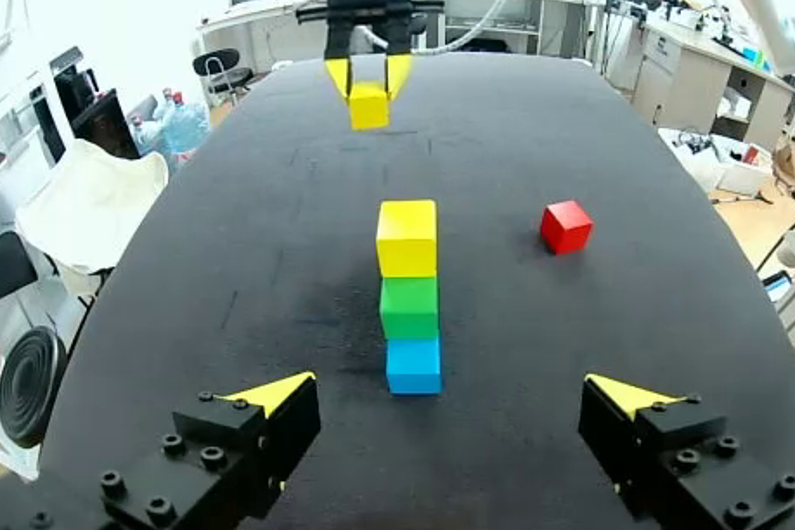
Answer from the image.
Seen from the camera, the red cube at [567, 226] lies at a depth of 0.279 m.
A gripper closing on the yellow cube at [406, 222] needs an opening of about 0.030 m.
Edge to edge, the green cube at [409, 300] spans 0.031 m.
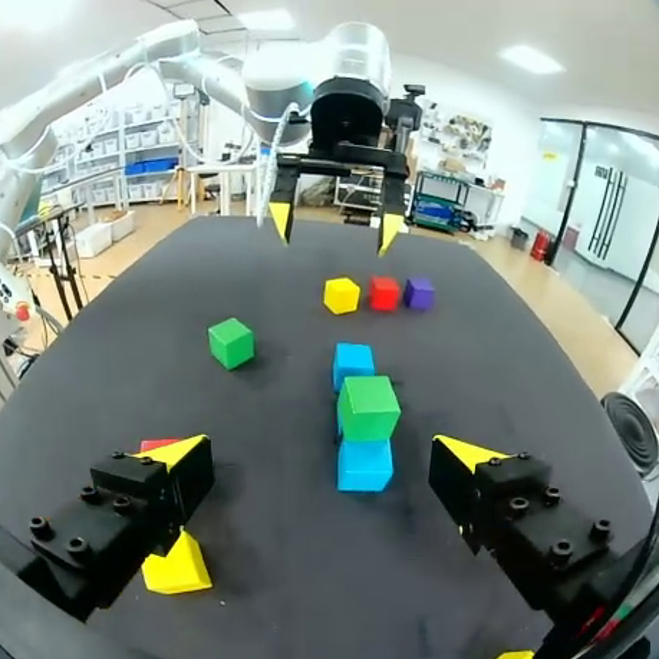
Seen from the camera, the red cube at [385, 287] lies at a depth of 0.365 m.
